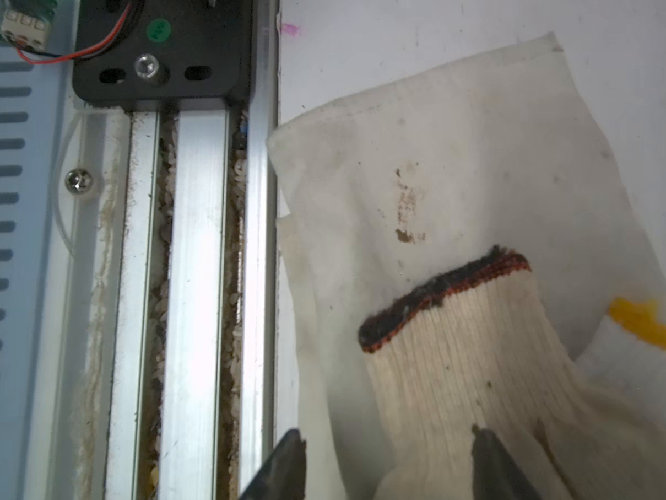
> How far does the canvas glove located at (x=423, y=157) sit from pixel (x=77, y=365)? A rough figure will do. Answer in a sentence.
In the real scene, pixel (x=77, y=365) and the canvas glove located at (x=423, y=157) are separated by 15 centimeters, point to point.
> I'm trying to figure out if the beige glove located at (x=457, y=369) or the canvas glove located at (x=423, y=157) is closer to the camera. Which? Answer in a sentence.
Of the beige glove located at (x=457, y=369) and the canvas glove located at (x=423, y=157), the camera is closer to the beige glove.
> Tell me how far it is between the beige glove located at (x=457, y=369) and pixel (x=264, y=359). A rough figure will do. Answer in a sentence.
Measured in 3D, the distance from the beige glove located at (x=457, y=369) to pixel (x=264, y=359) is 8 centimeters.
